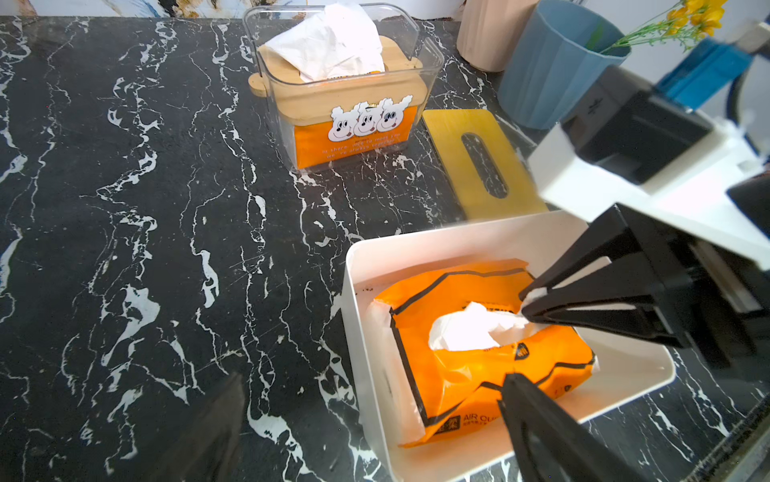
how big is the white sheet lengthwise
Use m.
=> 0.064 meters.
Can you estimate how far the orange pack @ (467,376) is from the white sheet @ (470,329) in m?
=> 0.024 meters.
